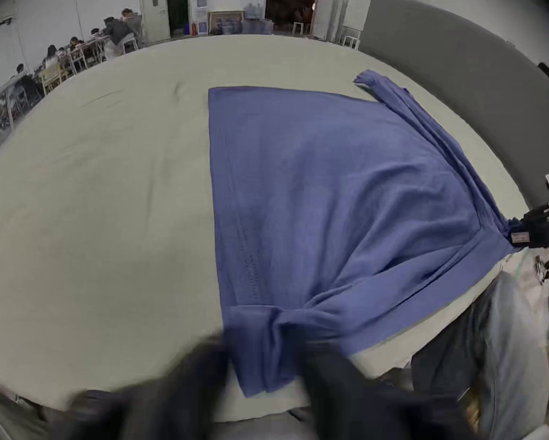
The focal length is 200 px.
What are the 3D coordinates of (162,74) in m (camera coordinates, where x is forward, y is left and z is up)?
(0.376, 0.264, 0.369)

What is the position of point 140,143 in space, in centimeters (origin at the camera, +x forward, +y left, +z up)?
(22.1, 17.3, 10.5)

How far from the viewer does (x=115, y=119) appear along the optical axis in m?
0.250

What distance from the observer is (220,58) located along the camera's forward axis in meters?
0.457

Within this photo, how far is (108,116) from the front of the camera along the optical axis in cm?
25.8

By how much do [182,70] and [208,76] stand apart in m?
0.113

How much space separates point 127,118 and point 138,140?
86mm

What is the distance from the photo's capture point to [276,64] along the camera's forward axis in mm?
442

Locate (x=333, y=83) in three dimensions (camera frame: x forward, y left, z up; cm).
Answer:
(40.0, -14.0, 31.8)

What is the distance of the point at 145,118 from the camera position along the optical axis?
0.818ft

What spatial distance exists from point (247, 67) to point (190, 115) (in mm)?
271

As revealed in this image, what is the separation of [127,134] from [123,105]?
13.4cm

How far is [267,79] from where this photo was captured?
0.361 meters

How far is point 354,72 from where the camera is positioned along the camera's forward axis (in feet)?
1.693

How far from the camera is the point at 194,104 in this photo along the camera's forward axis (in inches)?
10.90

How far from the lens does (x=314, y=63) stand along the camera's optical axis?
1.653 ft
